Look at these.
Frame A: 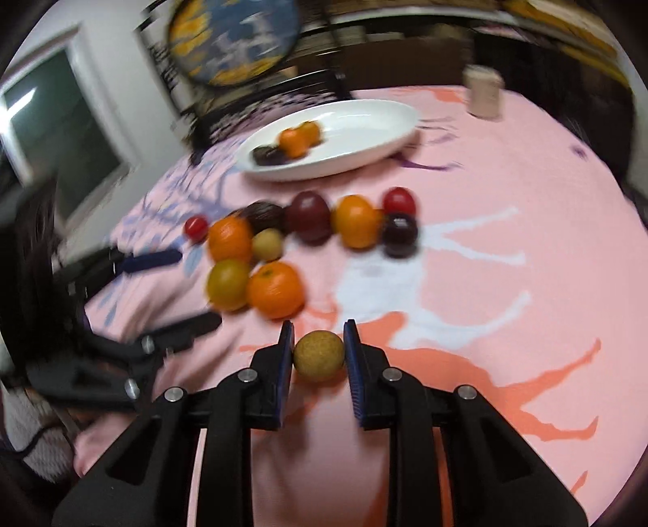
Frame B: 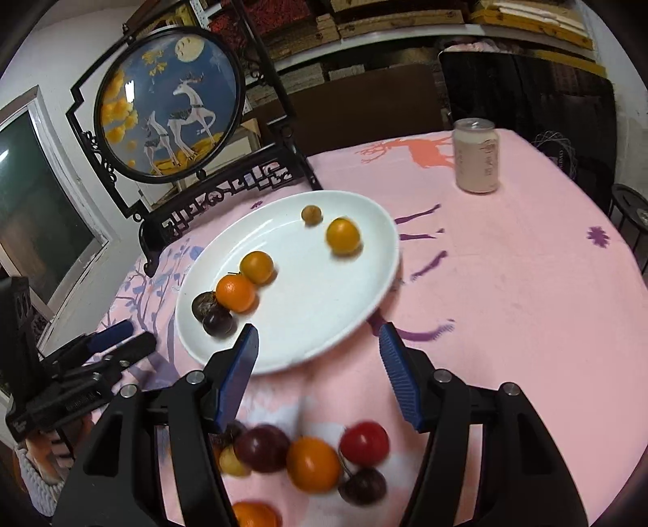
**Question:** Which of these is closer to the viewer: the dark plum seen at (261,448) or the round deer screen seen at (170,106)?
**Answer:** The dark plum

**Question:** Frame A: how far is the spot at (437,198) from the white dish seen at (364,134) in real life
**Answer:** 174 mm

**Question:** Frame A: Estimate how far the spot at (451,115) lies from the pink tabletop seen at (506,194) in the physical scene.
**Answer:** 238 mm

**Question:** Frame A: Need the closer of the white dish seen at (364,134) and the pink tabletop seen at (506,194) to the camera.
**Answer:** The pink tabletop

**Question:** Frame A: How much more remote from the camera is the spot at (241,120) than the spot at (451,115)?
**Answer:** 175 mm

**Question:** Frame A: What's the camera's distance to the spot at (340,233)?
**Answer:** 179 mm

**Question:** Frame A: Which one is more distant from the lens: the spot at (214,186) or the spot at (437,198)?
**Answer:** The spot at (214,186)

